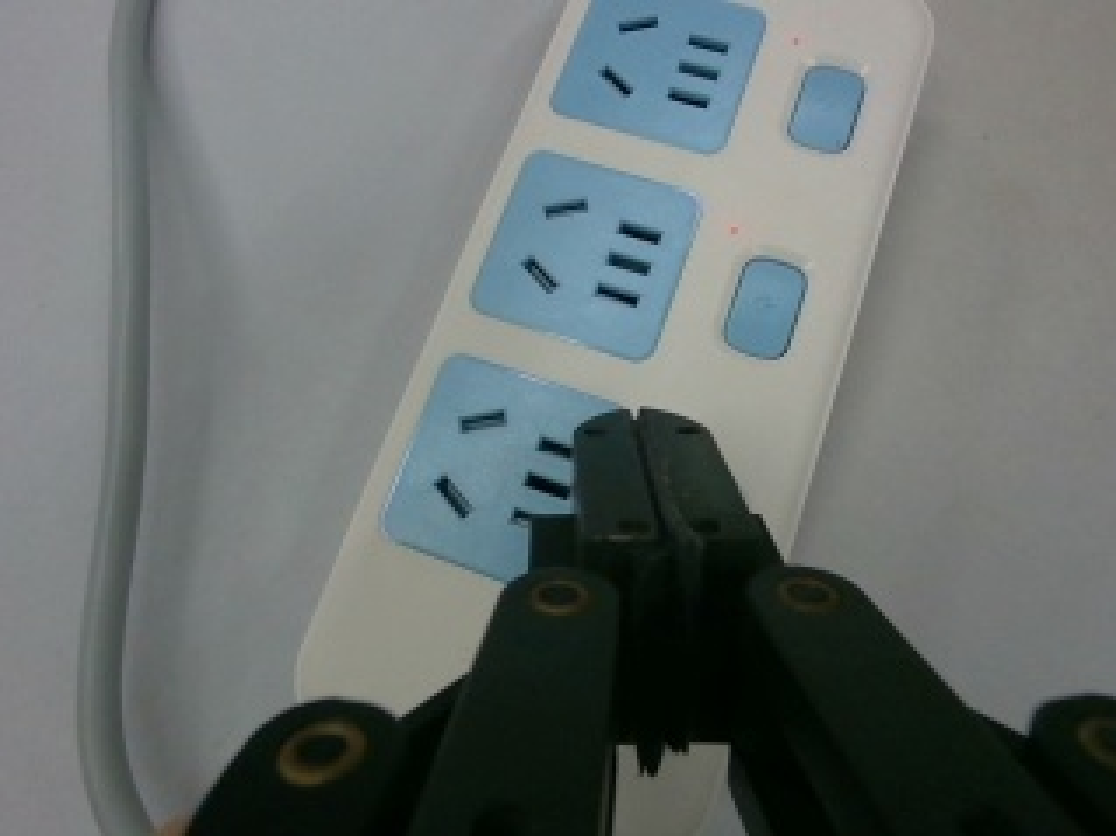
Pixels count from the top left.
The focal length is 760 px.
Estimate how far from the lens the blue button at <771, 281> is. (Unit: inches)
approx. 5 in
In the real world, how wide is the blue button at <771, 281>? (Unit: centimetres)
approx. 1 cm
